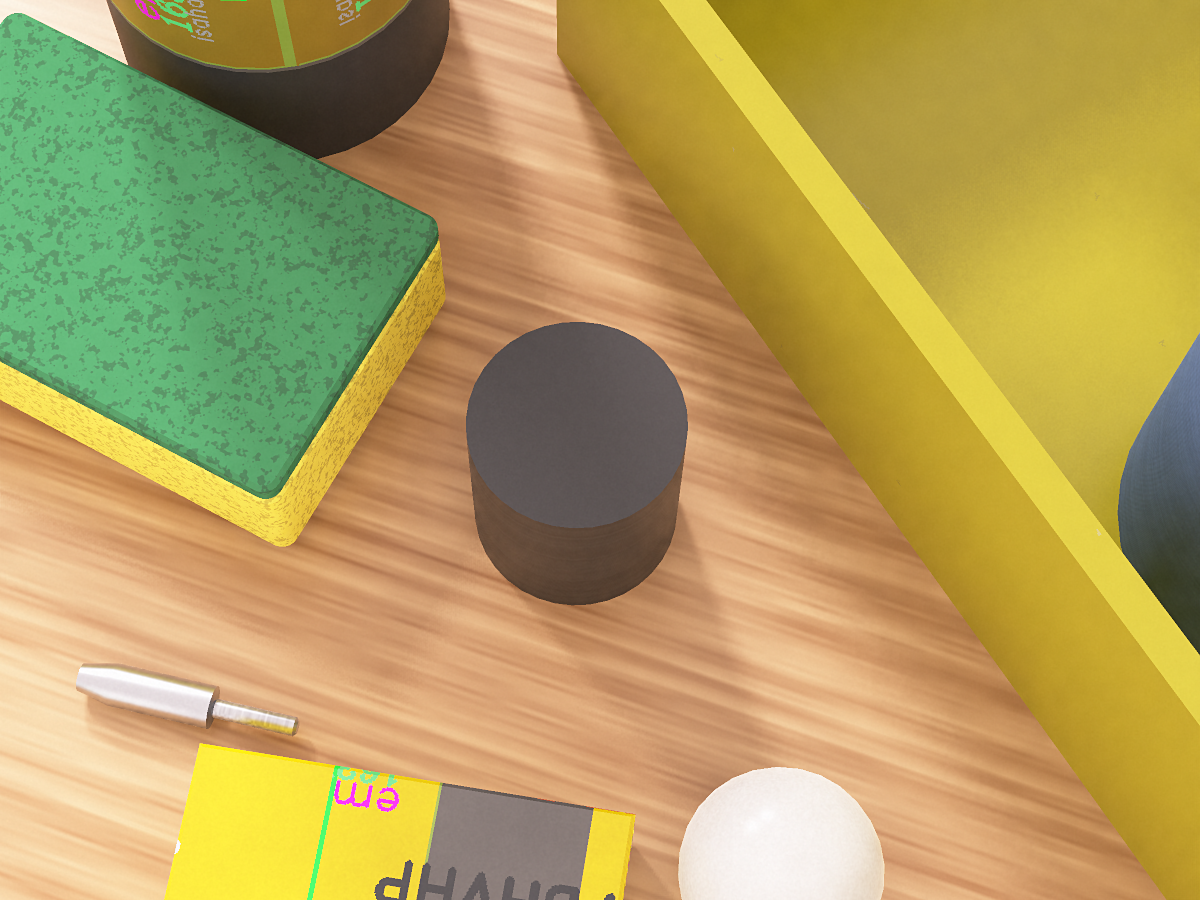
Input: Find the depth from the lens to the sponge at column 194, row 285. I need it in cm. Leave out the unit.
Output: 48.1
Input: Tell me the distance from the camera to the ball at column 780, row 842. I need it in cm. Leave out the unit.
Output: 43.8
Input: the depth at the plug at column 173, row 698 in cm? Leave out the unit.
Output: 47.8
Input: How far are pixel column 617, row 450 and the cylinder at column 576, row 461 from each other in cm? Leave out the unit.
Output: 0.8
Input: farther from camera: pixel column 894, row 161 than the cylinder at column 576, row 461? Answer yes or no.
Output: yes
